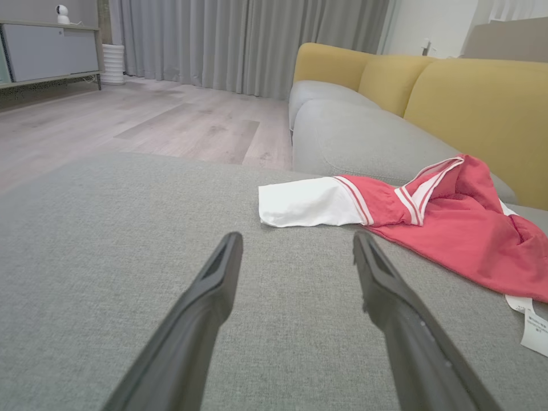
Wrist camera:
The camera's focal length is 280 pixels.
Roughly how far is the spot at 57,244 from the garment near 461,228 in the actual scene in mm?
416
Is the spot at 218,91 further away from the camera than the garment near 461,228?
yes
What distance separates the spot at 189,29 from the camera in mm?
3383
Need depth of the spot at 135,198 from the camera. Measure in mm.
337
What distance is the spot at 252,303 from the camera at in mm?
216
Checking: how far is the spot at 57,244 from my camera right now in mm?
257
